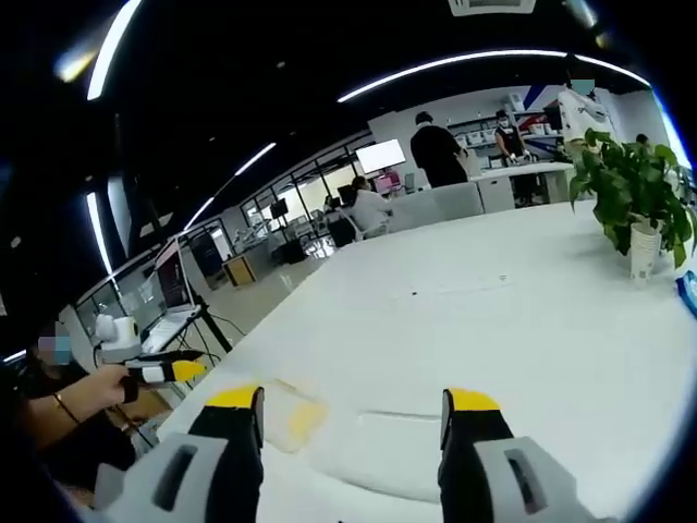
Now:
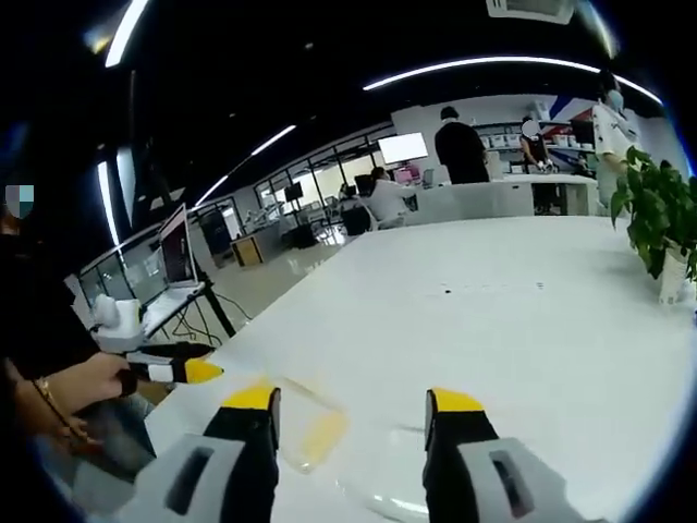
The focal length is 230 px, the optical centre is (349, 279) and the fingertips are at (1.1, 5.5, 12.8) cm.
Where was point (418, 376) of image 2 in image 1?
[398, 371]
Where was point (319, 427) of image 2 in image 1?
[302, 416]
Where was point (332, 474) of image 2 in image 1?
[316, 455]
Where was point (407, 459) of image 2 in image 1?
[383, 438]
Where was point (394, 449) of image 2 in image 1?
[371, 430]
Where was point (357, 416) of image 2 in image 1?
[336, 405]
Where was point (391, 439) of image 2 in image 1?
[367, 423]
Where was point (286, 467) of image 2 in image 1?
[274, 451]
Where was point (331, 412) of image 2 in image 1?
[312, 403]
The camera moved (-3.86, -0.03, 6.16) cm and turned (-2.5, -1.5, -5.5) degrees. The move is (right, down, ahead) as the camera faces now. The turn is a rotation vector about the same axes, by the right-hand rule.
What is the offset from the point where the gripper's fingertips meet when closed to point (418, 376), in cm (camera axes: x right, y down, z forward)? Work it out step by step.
Match in image 1: (398, 371)
Lens distortion: too large to triangulate
Depth ~ 28.5 cm
Right of the camera ~ 9.5 cm
Down from the camera ~ 13.2 cm
From the fingertips = (right, down, depth) - fingertips = (9.5, 13.2, 28.5) - (1.1, 5.5, 12.8) = (8.4, 7.7, 15.7) cm
Would the fingertips close on that exact spot? no
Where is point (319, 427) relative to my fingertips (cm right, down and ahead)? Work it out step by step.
Match in image 1: (302, 416)
Lens distortion: noticeable, but triangulation still works here
Corrected for the turn = (302, 416) rotated by (2.5, 1.5, 5.5) degrees = (297, 397)
Disparity in y = 397 - 427 = -30 px
Pixels from centre = 397 - 279 = 118 px
Depth = (focal length * move down - pixels from centre * move ahead) / disparity = (230 * (-0.03) - 118 * 6.16) / (-30) = (-6.9 - 726.88) / (-30) = -733.78 / (-30) = 24.5 cm
Right of the camera ~ -3.7 cm
Down from the camera ~ 18.6 cm
From the fingertips = (right, down, depth) - fingertips = (-3.7, 18.6, 24.5) - (1.1, 5.5, 12.8) = (-4.8, 13.1, 11.7) cm
Would the fingertips close on that exact spot? no
